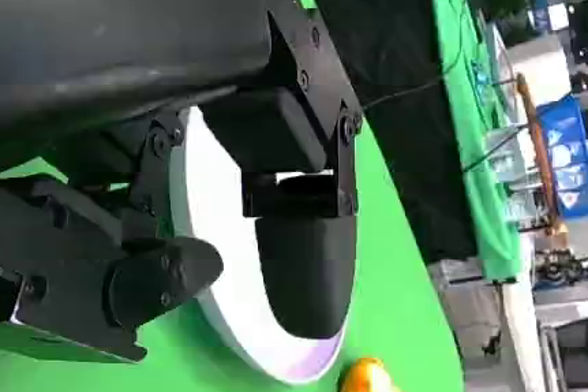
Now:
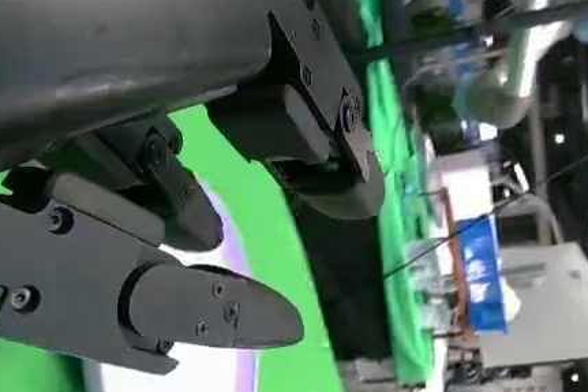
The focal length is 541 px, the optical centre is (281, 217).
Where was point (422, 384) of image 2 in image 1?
[512, 279]
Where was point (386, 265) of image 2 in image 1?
[464, 160]
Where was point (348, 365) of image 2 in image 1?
[433, 267]
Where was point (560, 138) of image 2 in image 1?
out of view
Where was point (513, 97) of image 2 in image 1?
out of view
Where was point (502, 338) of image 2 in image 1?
out of view
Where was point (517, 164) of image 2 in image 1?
out of view
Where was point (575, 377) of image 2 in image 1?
out of view
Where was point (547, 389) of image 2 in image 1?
out of view
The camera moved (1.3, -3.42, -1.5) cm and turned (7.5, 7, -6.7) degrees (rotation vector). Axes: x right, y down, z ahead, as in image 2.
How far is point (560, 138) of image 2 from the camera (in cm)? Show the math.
Match in image 1: out of view, so can't triangulate
Depth by eye ≈ 560.1 cm
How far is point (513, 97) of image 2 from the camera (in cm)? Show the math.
Match in image 1: out of view, so can't triangulate
Depth by eye ≈ 149.3 cm
